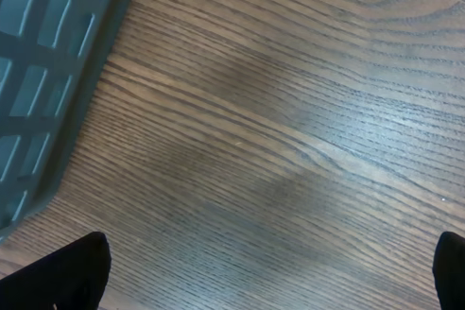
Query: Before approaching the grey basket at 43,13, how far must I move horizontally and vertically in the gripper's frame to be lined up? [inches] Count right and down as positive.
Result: -4.0, -2.5
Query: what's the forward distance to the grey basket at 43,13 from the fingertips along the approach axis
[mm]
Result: 77
